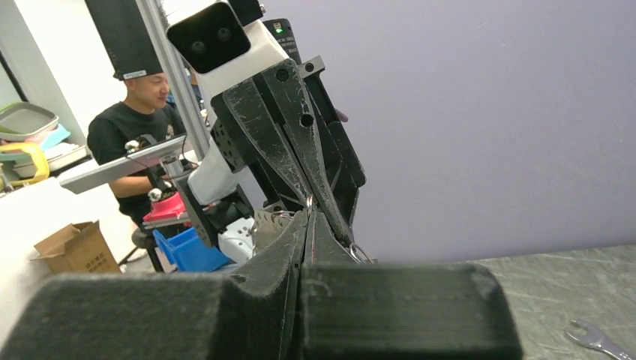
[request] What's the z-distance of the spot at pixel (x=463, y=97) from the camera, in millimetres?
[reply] 590 mm
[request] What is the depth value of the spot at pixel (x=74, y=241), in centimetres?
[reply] 213.1 cm
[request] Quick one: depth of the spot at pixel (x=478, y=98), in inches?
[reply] 23.1 in
